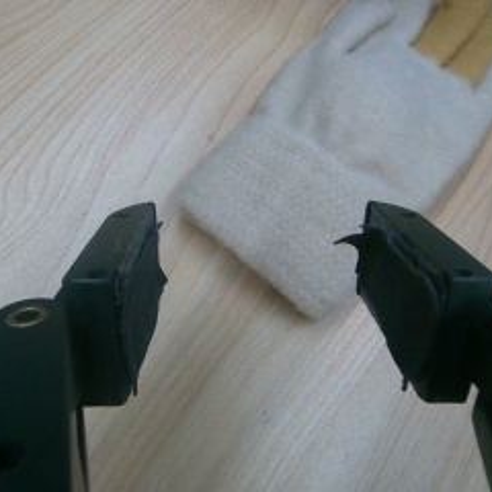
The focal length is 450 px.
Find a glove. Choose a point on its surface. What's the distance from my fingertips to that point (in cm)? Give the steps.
Where the fingertips would meet: pixel (251, 226), depth ~ 10.8 cm
Glove: pixel (363, 128), depth ~ 17.1 cm
Ahead = object depth - fingertip depth = 17.1 - 10.8 = 6.3 cm
Right of the fingertips ~ 4.6 cm
Down from the fingertips ~ -4.1 cm
Straight-line distance = sqrt(ahead**2 + right**2 + down**2) = sqrt(6.3**2 + 4.6**2 + (-4.1)**2) = 8.8 cm
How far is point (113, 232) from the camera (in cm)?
9.2
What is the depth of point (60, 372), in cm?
6.2
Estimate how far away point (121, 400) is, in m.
0.081
